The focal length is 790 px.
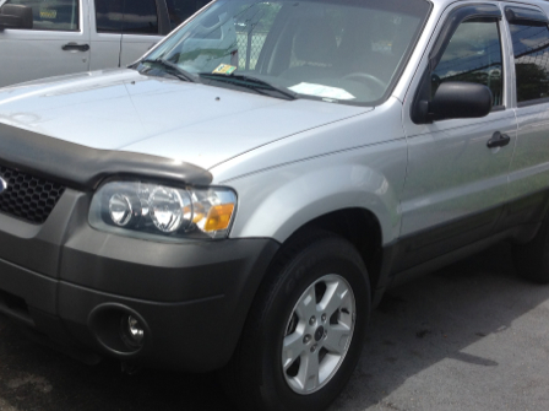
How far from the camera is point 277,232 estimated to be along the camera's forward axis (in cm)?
292

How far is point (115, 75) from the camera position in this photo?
13.6 ft

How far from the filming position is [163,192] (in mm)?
2780

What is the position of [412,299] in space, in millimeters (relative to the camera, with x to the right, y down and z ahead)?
(868, 595, 5059)

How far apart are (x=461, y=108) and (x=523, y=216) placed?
151 centimetres

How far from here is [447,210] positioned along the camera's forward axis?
13.2 feet

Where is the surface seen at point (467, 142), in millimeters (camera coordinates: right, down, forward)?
(982, -319, 4083)

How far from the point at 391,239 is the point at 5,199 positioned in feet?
5.59

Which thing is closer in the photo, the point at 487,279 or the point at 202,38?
the point at 202,38

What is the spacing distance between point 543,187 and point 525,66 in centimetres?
78

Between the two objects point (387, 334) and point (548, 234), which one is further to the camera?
point (548, 234)

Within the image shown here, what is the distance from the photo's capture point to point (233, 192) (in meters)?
2.84

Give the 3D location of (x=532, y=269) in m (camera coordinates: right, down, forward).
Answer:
(1.76, 0.44, 5.52)

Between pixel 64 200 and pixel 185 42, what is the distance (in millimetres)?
1937

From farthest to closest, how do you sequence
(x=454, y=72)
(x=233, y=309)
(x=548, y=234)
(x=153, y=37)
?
(x=153, y=37), (x=548, y=234), (x=454, y=72), (x=233, y=309)

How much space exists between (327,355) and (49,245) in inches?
52.3

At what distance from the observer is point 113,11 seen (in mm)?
7381

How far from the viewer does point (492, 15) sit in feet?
14.7

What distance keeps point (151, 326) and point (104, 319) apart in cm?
19

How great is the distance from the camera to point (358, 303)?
3516 millimetres

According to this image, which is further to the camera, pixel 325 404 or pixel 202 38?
pixel 202 38

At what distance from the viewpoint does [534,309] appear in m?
5.18

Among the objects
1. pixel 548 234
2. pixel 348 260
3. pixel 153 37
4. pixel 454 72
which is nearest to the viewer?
pixel 348 260
